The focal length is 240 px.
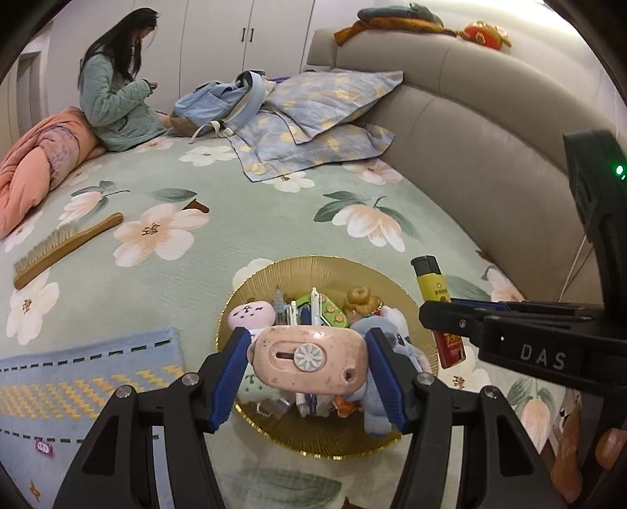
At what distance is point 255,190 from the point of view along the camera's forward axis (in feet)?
1.802

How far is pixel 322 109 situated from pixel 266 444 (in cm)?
82.2

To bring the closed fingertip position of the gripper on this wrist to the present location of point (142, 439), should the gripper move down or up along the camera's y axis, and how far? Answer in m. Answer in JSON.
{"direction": "down", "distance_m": 0.024}

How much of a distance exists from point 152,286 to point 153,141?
78.9 cm

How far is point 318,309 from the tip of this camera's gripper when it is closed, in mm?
154

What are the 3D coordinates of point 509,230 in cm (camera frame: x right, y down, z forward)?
(52.1, -10.0, 46.3)

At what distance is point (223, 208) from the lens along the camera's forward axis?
0.485m

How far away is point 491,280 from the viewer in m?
0.474

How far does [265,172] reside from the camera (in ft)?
1.979

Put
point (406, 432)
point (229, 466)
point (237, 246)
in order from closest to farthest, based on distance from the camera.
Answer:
point (406, 432) → point (229, 466) → point (237, 246)

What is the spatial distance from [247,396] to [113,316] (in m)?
0.259

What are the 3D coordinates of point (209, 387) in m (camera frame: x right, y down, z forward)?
(-0.037, 0.044, 0.076)

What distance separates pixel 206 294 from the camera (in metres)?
0.341

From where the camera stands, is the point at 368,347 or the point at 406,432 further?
the point at 368,347

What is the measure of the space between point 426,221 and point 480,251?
0.592ft

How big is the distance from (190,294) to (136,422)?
30.8 centimetres

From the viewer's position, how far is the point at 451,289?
43.2 centimetres

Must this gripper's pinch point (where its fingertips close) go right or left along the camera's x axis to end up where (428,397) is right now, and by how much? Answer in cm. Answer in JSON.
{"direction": "right", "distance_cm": 4.0}

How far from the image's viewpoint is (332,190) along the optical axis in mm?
602

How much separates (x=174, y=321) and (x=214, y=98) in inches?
35.05

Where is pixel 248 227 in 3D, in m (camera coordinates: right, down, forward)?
(-0.119, -0.081, 0.456)

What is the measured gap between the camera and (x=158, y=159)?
624mm

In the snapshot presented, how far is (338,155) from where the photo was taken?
694 mm

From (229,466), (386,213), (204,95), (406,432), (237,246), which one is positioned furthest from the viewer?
(204,95)

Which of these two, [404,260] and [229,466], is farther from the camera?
[404,260]

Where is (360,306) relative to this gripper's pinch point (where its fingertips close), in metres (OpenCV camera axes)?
(0.065, 0.014, 0.170)
